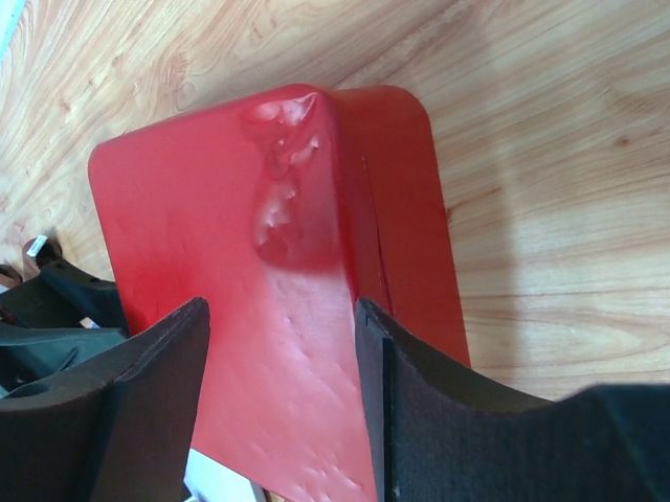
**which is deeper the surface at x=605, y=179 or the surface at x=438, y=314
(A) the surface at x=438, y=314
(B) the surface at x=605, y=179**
A

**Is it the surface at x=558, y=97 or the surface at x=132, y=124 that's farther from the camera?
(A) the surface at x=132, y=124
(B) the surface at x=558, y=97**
A

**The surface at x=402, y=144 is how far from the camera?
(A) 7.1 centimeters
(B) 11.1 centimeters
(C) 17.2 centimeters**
C

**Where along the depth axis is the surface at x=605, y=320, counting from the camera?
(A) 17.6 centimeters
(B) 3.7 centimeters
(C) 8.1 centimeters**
A

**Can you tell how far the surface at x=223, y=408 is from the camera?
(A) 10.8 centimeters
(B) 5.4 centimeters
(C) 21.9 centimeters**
C

